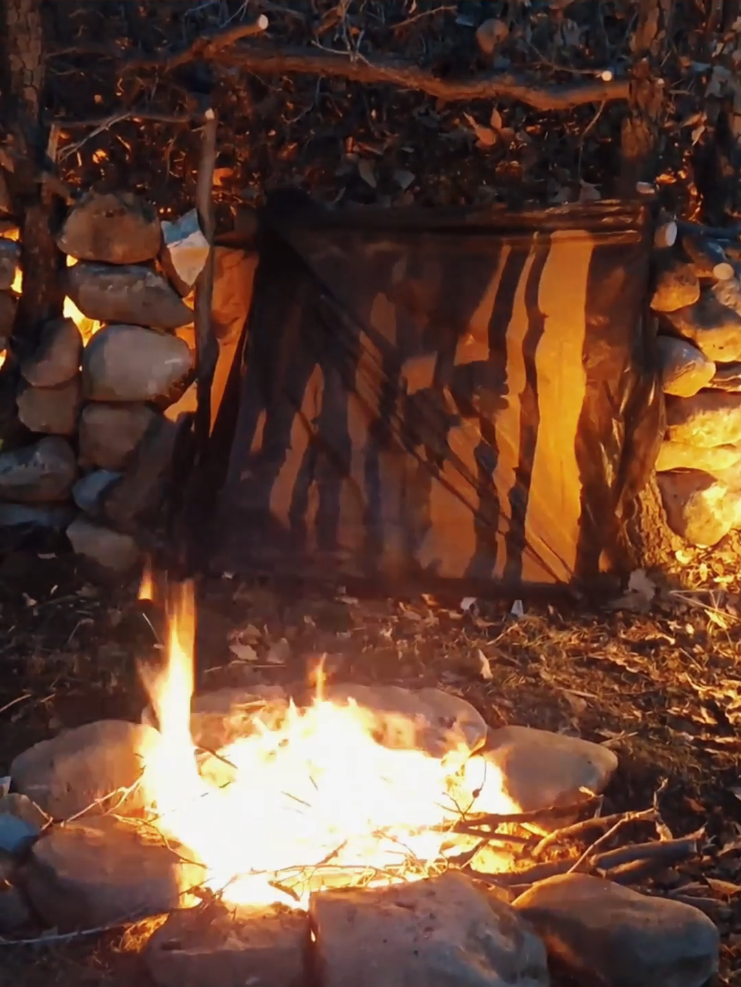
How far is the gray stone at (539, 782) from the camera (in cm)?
283.8
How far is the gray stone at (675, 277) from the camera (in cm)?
412.5
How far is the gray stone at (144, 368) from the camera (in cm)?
394.7
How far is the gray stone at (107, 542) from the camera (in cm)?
392.0
